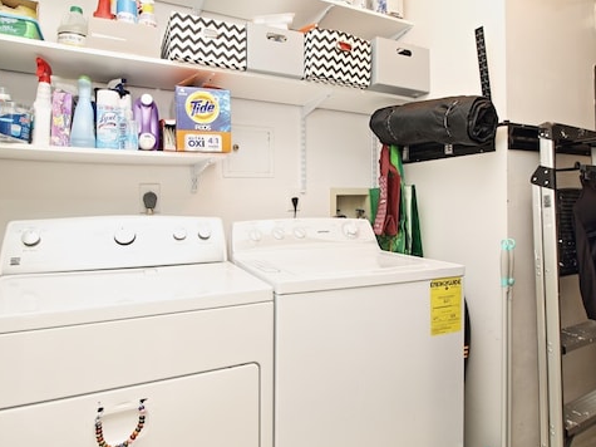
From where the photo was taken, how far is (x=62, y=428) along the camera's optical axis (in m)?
0.90

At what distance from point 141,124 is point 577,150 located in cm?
191

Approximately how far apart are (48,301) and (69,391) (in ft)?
0.72

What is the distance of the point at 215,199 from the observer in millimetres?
1854

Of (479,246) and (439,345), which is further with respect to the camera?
(479,246)

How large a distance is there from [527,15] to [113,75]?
1.74m

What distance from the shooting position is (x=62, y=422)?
2.96 feet

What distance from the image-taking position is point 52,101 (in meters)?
1.38

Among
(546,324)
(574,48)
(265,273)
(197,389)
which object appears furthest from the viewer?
(574,48)

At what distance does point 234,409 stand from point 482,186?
1349mm

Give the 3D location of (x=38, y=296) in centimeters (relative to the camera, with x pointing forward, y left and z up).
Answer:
(103, 66, -19)

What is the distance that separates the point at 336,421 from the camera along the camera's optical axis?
1192 mm

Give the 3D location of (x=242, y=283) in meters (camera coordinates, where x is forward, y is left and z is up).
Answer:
(1.18, 0.16, -0.18)

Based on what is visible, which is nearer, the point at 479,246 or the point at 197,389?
the point at 197,389

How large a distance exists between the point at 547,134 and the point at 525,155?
0.18 m

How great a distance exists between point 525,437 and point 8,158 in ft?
7.81

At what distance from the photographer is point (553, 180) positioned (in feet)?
4.75

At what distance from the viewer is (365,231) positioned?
1.88 meters

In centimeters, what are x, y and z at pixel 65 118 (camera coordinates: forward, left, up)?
(138, 79, 36)

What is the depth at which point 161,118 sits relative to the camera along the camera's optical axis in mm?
1732

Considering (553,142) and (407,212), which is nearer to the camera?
(553,142)

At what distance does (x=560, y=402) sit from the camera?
56.1 inches

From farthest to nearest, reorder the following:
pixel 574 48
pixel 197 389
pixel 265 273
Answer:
1. pixel 574 48
2. pixel 265 273
3. pixel 197 389
